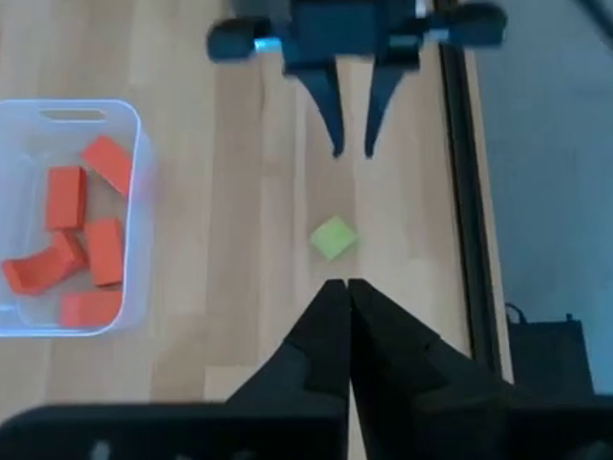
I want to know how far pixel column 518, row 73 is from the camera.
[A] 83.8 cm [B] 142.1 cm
[B]

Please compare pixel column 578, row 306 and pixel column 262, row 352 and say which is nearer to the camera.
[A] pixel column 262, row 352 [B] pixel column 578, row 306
[A]

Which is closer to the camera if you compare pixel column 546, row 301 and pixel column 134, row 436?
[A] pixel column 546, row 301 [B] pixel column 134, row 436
[B]

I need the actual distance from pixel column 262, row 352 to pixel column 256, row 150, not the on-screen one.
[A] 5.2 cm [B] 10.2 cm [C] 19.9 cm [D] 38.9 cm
[C]

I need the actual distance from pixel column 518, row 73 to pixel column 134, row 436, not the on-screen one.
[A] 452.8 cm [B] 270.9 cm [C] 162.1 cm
[C]

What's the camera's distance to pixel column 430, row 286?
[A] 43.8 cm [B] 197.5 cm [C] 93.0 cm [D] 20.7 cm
[A]

